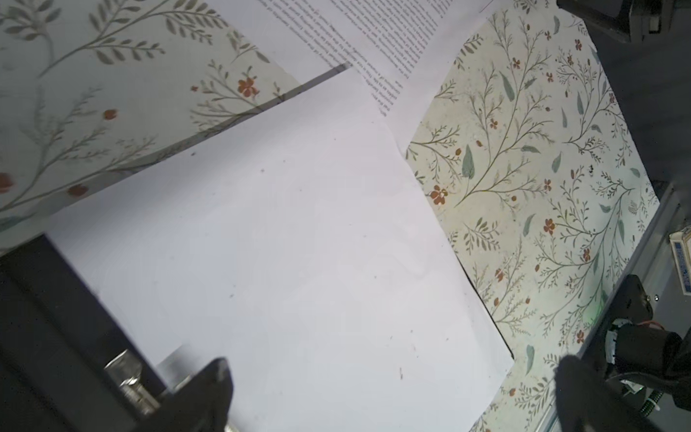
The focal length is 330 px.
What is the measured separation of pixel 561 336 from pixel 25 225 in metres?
0.457

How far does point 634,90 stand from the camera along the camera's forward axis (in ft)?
1.492

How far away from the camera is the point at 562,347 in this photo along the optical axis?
1.158 ft

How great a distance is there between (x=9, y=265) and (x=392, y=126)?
9.76 inches

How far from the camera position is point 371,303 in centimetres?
26.4

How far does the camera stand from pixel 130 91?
0.715ft

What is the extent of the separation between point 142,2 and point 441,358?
0.329m

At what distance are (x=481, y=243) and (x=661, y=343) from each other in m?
0.237

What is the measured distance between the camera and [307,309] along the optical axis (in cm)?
24.6

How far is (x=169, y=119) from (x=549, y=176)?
38.2cm

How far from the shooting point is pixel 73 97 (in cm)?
20.8

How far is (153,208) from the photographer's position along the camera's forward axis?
0.213 meters

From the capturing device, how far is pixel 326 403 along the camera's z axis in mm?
247

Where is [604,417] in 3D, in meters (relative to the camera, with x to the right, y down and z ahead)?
(0.058, 0.042, 0.069)

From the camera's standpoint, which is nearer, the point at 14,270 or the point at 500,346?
the point at 14,270

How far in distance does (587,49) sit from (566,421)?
51.3 centimetres

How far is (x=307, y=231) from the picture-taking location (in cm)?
24.8

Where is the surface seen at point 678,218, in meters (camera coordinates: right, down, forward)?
(0.562, 0.005, 0.480)

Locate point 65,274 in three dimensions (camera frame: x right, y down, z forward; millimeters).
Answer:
(-146, 28, 201)

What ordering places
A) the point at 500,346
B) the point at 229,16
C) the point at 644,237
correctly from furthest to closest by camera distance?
the point at 644,237, the point at 500,346, the point at 229,16

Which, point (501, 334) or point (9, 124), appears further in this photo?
point (501, 334)

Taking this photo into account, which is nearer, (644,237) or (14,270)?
(14,270)

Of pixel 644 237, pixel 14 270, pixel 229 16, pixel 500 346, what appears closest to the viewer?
pixel 14 270
